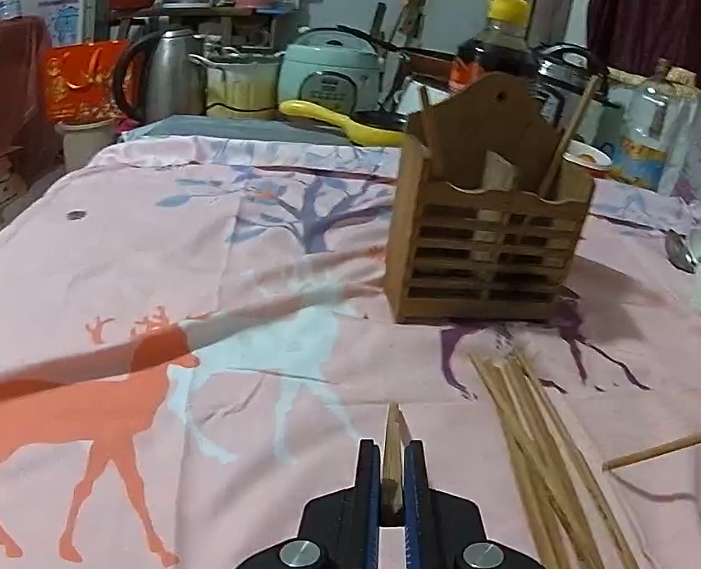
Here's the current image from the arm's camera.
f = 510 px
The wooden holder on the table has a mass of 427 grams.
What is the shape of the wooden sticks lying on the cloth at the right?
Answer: The sticks are long, thin and straight.
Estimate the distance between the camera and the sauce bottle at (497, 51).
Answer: 37.8 cm
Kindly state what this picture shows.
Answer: The picture shows a black gripper holding a slim wooden item above a patterned table, with a wooden holder, loose sticks and kitchenware beyond it.
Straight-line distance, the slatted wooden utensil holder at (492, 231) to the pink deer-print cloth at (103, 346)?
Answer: 29.0 cm
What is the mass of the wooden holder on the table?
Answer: 427 grams
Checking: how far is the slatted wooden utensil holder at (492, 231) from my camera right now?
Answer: 36.9 cm
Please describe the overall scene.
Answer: A table is covered with a pink cloth printed with deer and a tree, and a wooden holder and a bundle of sticks rest on it. A black two-fingered gripper holds a slender wooden item in the foreground. Kitchen appliances, a kettle and bottles stand in the background.
